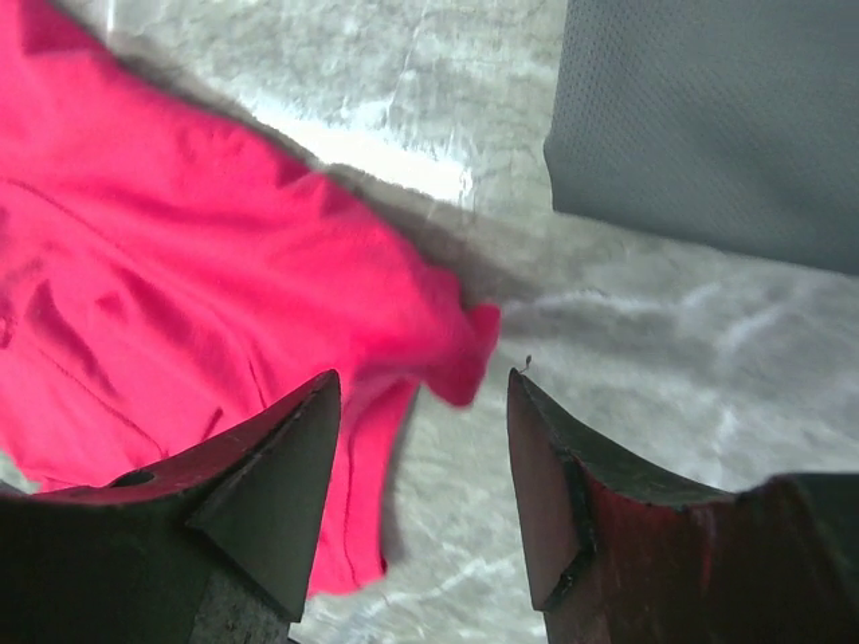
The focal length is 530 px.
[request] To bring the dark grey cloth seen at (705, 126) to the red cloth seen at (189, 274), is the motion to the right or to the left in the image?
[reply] left
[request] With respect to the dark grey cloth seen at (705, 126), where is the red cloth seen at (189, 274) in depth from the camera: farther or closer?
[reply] farther
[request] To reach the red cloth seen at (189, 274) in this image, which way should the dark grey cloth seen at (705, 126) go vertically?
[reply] down
